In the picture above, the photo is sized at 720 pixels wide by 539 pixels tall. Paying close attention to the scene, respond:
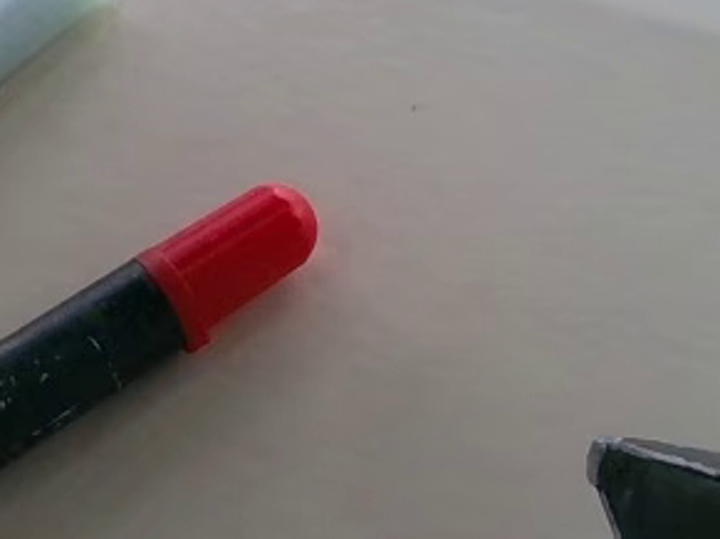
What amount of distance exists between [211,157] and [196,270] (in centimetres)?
3.4

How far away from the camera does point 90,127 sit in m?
0.198

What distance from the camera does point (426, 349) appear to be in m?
0.166

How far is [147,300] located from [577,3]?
0.118m

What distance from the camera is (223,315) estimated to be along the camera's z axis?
0.564 feet

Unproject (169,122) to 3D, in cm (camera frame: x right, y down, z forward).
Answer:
(-3.9, -3.0, 20.0)

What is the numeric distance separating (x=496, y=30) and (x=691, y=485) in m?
0.146

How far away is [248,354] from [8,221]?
0.056 meters

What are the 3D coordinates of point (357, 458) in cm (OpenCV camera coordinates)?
(0.0, 3.0, 15.4)

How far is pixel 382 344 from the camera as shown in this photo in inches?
6.58

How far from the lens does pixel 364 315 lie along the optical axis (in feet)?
0.560

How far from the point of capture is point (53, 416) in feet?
0.513

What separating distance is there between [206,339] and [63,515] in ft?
0.130

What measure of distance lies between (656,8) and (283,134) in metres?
0.085

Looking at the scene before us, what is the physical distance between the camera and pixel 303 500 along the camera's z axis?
0.150 m

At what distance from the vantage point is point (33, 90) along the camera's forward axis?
0.671 ft

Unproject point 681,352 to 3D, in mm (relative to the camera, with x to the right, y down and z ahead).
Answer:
(51, 14, 166)

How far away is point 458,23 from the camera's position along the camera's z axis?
0.219 meters
